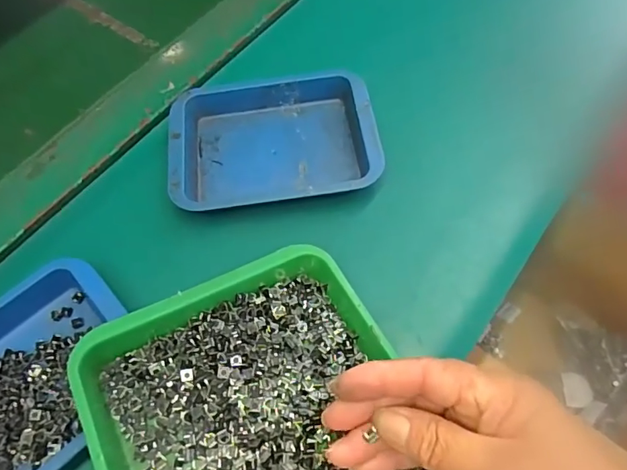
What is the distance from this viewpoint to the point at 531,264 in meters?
1.10

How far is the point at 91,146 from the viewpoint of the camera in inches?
15.32

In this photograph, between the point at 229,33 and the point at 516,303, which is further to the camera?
the point at 516,303

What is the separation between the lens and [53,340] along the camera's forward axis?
1.021 ft

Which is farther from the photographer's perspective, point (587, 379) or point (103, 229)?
point (587, 379)

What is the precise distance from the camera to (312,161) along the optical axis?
0.38 metres

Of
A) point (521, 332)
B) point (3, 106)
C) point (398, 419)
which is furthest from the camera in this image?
point (521, 332)

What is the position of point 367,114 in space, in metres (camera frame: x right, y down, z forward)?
(0.042, -0.094, 0.371)

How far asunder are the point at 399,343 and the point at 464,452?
0.377 feet

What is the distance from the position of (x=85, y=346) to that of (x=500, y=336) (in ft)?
3.12

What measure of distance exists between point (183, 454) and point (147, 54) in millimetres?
360

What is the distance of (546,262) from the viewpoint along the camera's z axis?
42.90 inches

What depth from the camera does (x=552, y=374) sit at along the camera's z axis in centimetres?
97.6

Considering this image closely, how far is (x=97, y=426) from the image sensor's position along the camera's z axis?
245 mm

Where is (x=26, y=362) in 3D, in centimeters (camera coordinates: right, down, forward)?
(-18.4, 8.2, 30.5)

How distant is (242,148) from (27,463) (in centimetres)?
25.6

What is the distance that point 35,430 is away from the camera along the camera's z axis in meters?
0.28

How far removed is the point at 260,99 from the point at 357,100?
84 mm

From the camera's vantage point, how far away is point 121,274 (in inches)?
13.89

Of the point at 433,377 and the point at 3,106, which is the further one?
the point at 3,106

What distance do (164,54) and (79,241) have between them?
0.629 feet

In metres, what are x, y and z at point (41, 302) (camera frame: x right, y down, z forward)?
(-0.184, 0.046, 0.323)

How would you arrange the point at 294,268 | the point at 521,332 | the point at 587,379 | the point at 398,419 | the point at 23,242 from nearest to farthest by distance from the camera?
the point at 398,419 < the point at 294,268 < the point at 23,242 < the point at 587,379 < the point at 521,332
